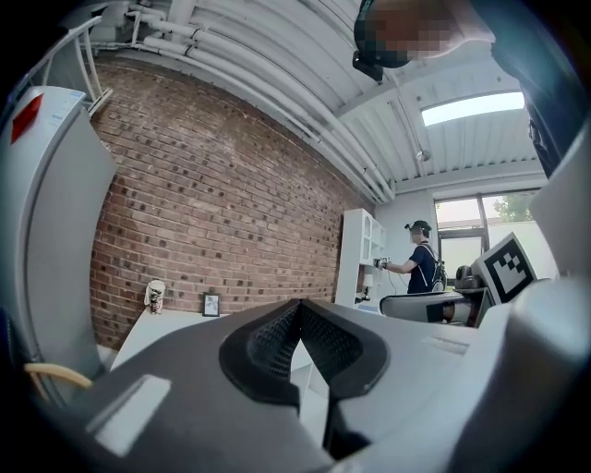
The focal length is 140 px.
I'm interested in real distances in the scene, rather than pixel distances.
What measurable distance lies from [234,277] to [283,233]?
20.65 inches

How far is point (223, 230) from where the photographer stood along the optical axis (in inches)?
33.79

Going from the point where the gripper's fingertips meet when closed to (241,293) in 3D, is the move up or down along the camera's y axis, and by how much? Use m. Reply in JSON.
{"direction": "down", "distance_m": 0.377}

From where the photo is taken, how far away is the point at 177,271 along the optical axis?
2.178 feet

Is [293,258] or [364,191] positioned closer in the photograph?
[293,258]

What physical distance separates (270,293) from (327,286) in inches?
28.68

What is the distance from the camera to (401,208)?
2.20 m

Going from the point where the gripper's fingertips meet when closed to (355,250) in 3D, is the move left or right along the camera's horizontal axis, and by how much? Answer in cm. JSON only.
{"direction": "right", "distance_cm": 63.2}

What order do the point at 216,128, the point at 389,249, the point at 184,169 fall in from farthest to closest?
the point at 389,249 > the point at 216,128 > the point at 184,169

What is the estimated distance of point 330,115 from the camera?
40.08 inches

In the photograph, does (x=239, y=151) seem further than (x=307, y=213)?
No

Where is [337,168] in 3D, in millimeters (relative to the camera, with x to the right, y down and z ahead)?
(565, -883, 1792)

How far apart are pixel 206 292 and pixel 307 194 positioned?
120.1 cm

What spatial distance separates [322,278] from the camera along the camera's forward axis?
4.777 feet

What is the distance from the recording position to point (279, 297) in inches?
43.34

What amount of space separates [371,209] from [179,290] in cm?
292.5

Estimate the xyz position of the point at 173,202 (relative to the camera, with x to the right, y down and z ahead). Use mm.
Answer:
(-733, -177, 663)

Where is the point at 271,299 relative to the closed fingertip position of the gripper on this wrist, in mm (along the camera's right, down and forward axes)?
(-206, 489, 944)

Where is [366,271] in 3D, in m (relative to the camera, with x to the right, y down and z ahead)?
(1.047, 0.582, 1.939)

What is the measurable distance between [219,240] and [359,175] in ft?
6.42

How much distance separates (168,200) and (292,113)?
1257 millimetres

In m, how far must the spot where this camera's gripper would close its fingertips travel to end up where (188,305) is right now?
0.96

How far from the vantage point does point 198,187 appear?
759 mm

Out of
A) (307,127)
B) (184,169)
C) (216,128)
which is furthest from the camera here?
(307,127)

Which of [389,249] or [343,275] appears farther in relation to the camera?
[389,249]

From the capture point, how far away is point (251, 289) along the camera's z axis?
957mm

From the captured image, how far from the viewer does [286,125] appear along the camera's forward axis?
1.24 meters
